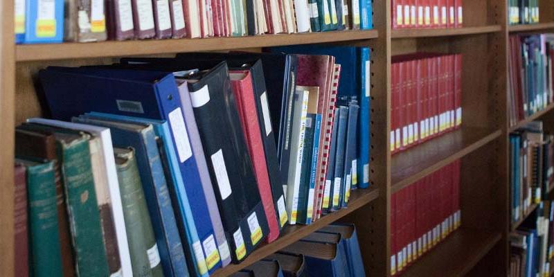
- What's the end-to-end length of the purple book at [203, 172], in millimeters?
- approx. 310 millimeters
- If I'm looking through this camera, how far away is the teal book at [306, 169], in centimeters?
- approx. 177.8 centimeters
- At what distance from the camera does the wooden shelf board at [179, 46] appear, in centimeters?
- approx. 148.5 centimeters
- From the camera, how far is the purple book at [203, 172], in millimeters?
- approx. 1516 millimeters
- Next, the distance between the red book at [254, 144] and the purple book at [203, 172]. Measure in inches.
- approx. 5.7 inches
